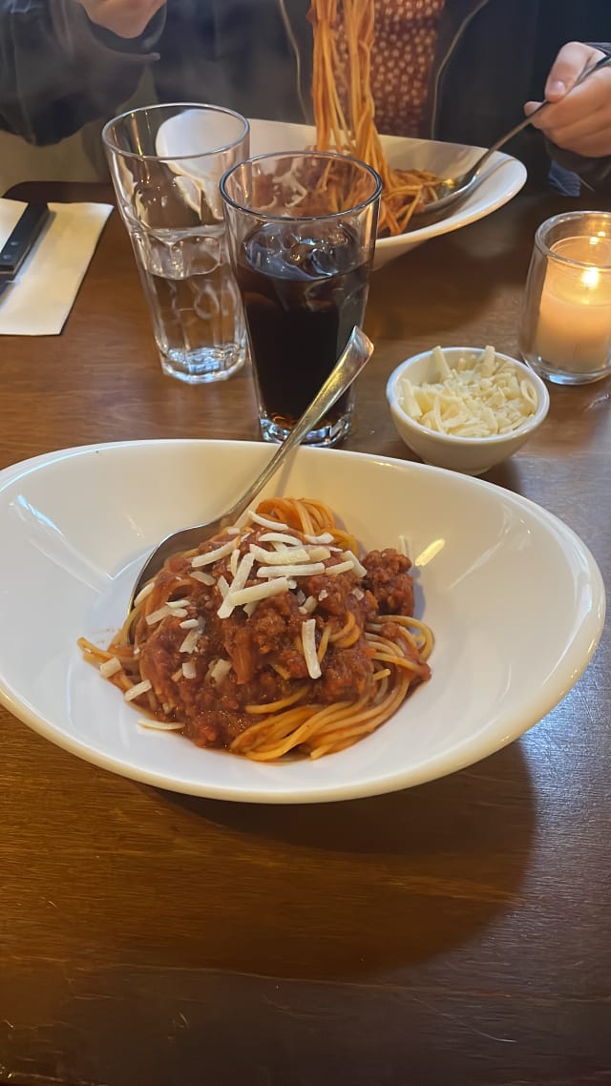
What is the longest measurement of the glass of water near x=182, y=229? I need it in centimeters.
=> approx. 16.3 centimetres
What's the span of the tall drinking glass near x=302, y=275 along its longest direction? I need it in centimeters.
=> approx. 14.8 centimetres
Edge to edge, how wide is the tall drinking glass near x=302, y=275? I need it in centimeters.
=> approx. 6.7 centimetres
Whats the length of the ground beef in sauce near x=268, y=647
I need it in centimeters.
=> approx. 10.8 centimetres
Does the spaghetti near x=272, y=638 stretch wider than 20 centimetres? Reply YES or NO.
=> NO
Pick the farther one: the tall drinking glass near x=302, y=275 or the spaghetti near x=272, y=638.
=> the tall drinking glass
